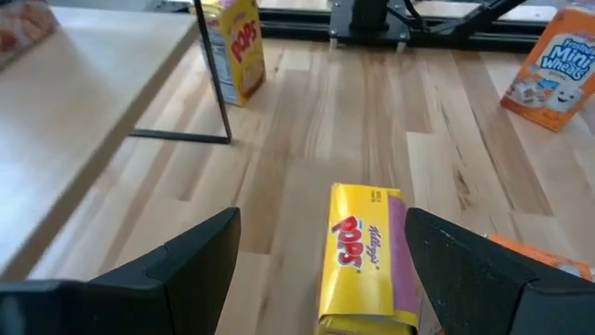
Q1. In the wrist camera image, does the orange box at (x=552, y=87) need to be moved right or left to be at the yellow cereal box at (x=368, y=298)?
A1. Left

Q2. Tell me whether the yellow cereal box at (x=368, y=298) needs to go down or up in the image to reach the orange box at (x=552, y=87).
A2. Up

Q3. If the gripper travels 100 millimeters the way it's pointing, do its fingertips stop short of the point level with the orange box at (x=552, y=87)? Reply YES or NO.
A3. YES

